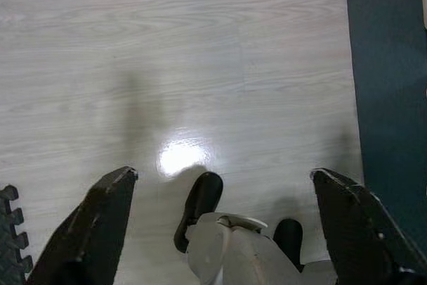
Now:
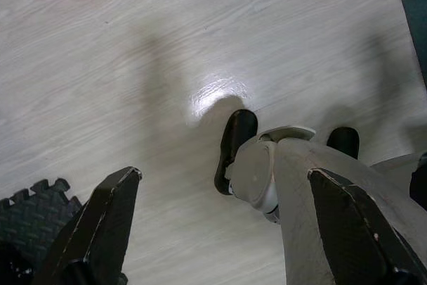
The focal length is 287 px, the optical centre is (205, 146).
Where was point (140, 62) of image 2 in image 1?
[132, 100]
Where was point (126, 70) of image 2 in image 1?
[117, 103]
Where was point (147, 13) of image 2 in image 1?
[153, 61]
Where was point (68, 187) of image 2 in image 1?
[16, 197]
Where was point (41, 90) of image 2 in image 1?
[27, 95]
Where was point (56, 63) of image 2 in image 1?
[53, 76]
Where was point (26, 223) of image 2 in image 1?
out of view
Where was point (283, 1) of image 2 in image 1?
[269, 90]
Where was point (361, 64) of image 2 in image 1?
[319, 160]
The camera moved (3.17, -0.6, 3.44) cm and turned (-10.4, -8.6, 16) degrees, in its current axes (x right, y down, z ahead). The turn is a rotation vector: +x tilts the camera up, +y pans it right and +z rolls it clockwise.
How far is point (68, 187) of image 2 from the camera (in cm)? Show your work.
Match in image 1: (16, 197)
Lens distortion: small
Corrected for the turn = (16, 197) rotated by (10.4, 8.6, -16) degrees = (88, 182)
Disparity in x = 88 - 68 = 20 px
Pixels from centre = 88 - 205 = -117 px
Depth = (focal length * move right - pixels from centre * move ahead) / disparity = (287 * 3.17 - (-117) * 3.44) / 20 = (909.79 - (-402.48)) / 20 = 1312.27 / 20 = 65.6 cm
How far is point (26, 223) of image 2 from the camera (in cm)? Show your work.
Match in image 1: out of view, so can't triangulate
Depth ~ 65.9 cm
